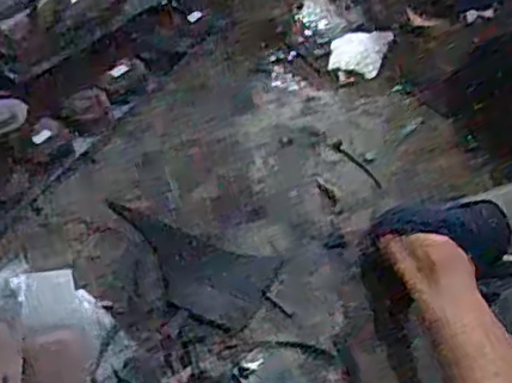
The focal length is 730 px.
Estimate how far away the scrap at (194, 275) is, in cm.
86.1
